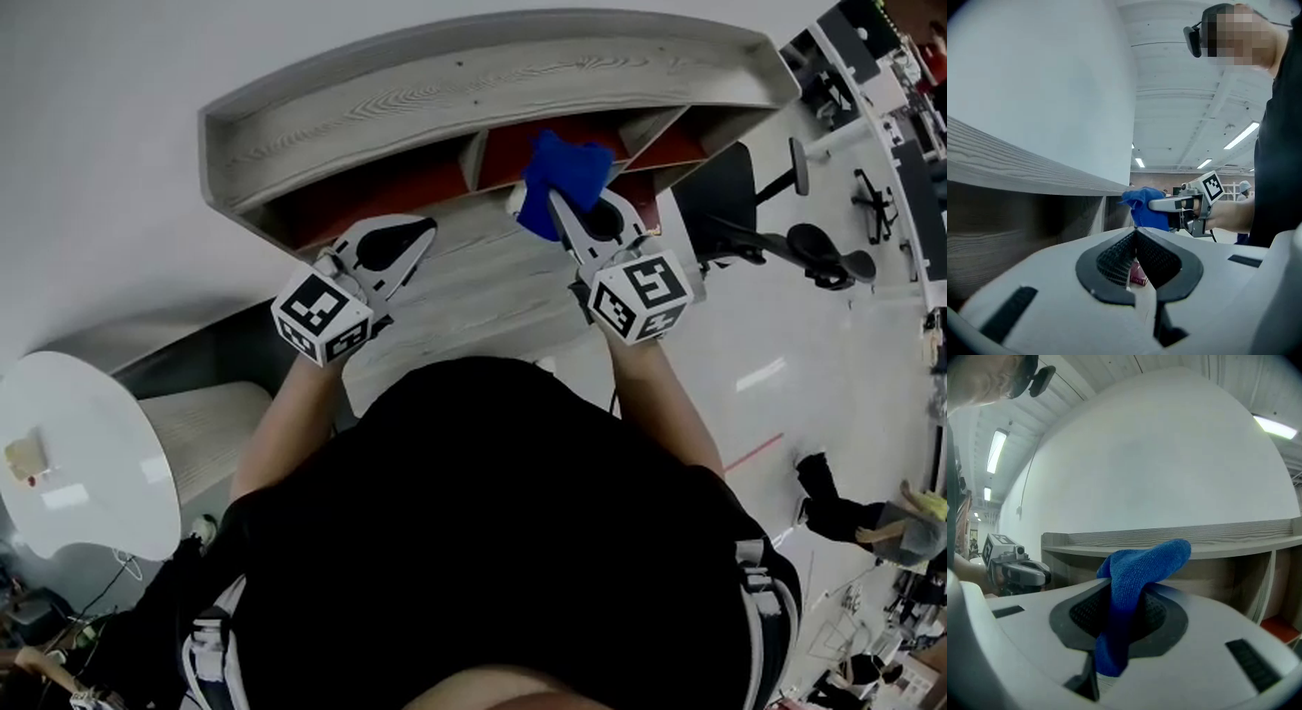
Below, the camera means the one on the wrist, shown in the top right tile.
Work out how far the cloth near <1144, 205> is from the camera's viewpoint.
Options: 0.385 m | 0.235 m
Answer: 0.235 m
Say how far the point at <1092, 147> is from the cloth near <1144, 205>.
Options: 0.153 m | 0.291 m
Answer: 0.291 m
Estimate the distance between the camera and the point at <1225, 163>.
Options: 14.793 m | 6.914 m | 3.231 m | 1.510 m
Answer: 3.231 m
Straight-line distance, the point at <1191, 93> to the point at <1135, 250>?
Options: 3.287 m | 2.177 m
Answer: 2.177 m
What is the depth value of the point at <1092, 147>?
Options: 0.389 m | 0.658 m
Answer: 0.389 m
